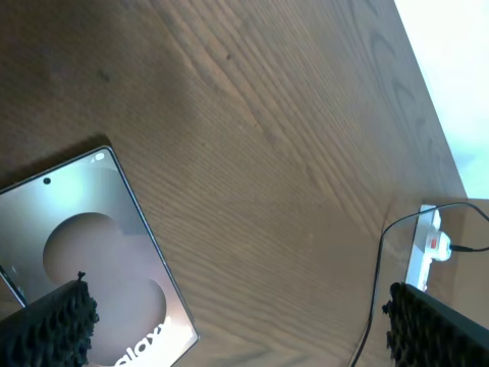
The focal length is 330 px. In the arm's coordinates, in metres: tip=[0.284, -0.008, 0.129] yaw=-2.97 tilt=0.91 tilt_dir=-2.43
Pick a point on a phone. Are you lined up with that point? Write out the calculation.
Phone: at (59, 225)
Where the gripper would land if lowered straight down: (74, 237)
Error right in the image ≈ -0.008 m
Error up in the image ≈ 0.007 m
Image right, in the arm's axes = (cos(yaw), sin(yaw)) = (cos(-2.97), sin(-2.97)) = (-0.985, -0.171)
Image up, in the arm's axes = (-sin(yaw), cos(yaw)) = (0.171, -0.985)
Move = error right × image right + error up × image up = -0.008 × (-0.985, -0.171) + 0.007 × (0.171, -0.985) = (0.009, -0.006) m
Goal = tip + move = (0.284, -0.008) + (0.009, -0.006) = (0.293, -0.014) m
Distance to move = √(0.009² + (-0.006)²) = 0.011 m
Lined up (within 0.02 m)? 0.011 < 0.02, so yes
